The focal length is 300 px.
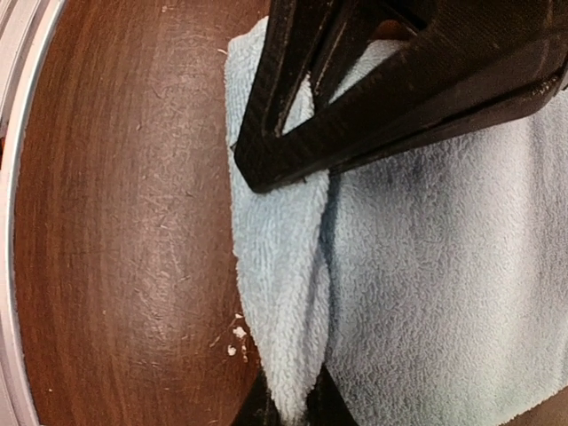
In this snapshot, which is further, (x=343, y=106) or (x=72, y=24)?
(x=72, y=24)

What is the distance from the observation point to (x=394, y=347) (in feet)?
0.308

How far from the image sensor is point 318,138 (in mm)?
61

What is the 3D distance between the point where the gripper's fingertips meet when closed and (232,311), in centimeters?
3.0

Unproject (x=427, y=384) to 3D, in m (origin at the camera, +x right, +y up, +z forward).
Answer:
(0.053, -0.067, 0.094)

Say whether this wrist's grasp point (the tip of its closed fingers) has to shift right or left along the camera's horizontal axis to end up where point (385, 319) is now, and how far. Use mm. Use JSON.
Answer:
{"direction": "right", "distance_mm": 31}

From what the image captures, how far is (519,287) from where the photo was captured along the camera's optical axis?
0.096 meters

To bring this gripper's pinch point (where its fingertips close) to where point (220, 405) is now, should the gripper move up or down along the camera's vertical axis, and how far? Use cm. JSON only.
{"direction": "down", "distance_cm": 2.1}

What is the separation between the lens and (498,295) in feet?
0.314

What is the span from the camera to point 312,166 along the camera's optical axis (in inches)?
2.60

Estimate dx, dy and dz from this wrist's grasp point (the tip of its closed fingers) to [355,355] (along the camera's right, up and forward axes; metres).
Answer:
(0.021, 0.005, 0.001)

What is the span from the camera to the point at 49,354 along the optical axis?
92 mm

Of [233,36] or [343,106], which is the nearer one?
[343,106]

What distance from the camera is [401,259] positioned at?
95 mm

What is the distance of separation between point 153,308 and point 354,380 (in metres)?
0.075

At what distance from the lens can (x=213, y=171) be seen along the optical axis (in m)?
0.097

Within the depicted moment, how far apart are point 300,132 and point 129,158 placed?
6.6cm

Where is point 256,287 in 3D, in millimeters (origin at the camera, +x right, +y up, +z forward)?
(-9, -21, 82)

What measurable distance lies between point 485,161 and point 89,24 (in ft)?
0.558

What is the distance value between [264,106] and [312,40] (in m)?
0.021

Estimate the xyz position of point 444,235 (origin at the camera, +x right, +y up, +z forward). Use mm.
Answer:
(54, -9, 95)

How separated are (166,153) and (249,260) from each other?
47 millimetres

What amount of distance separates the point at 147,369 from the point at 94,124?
0.311ft

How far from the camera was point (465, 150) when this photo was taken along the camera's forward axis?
94 mm
